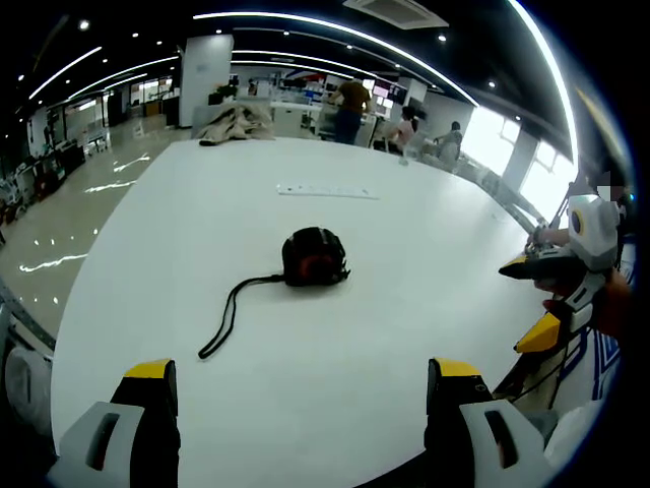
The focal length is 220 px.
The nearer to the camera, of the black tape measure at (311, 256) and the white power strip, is the black tape measure.
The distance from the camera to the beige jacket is 35.4 inches.
